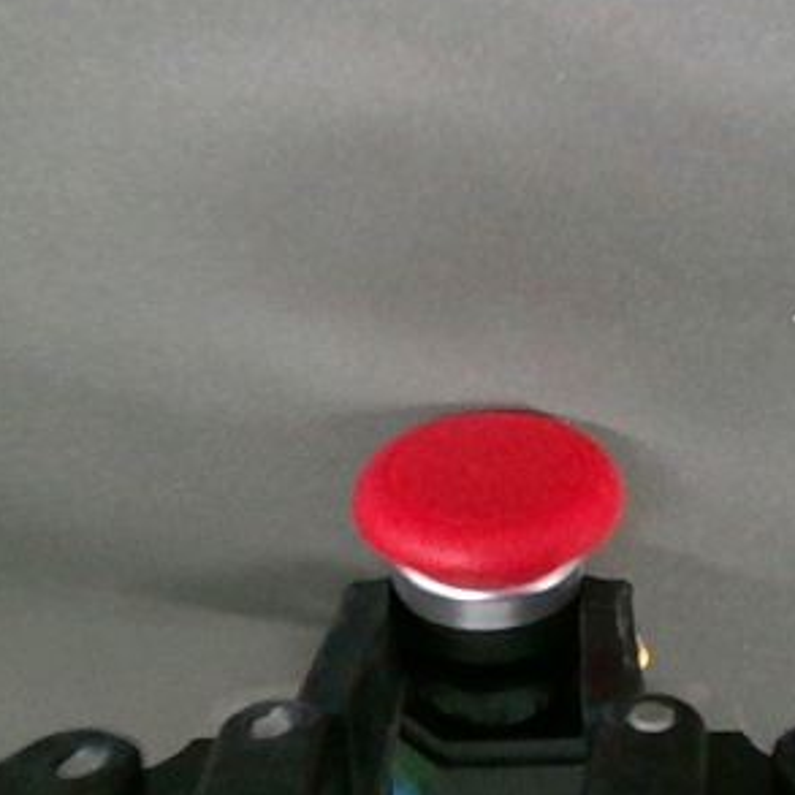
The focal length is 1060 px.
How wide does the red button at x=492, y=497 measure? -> I'd estimate 3.9 cm.
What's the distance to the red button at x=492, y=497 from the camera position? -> About 14.9 cm from the camera.
